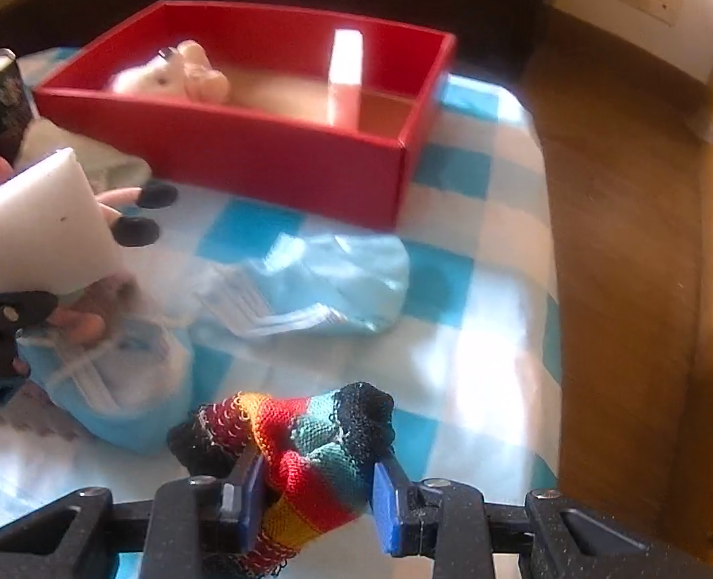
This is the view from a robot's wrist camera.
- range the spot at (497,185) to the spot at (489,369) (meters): 0.153
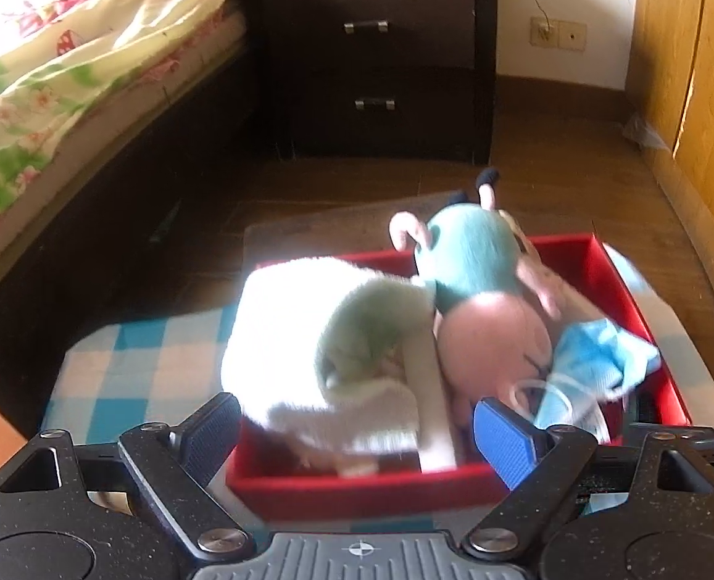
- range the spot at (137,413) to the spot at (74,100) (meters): 0.430
